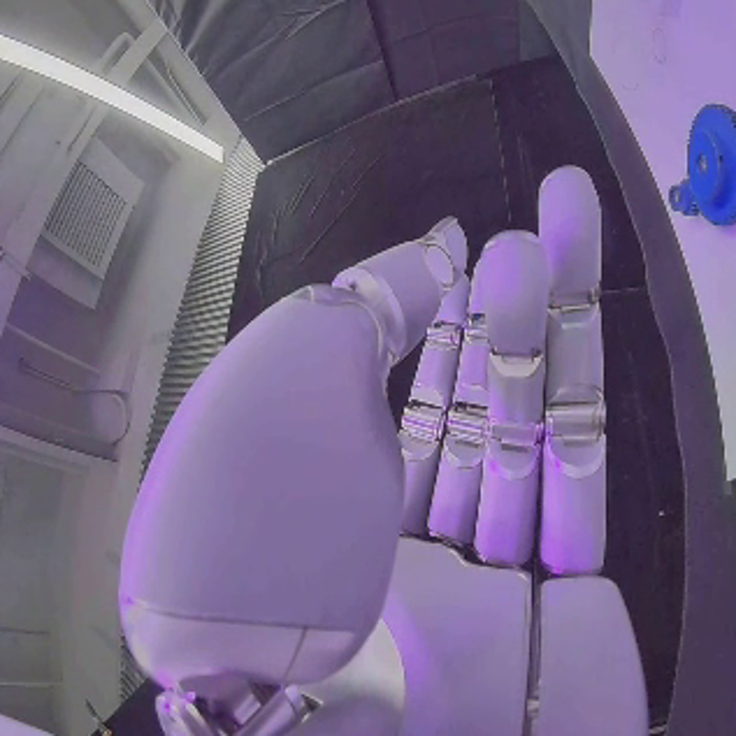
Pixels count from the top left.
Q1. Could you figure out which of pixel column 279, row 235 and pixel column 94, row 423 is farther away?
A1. pixel column 94, row 423

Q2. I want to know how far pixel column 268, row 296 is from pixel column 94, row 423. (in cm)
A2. approx. 130.1 cm

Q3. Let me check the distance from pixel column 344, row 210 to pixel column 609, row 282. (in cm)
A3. approx. 85.1 cm

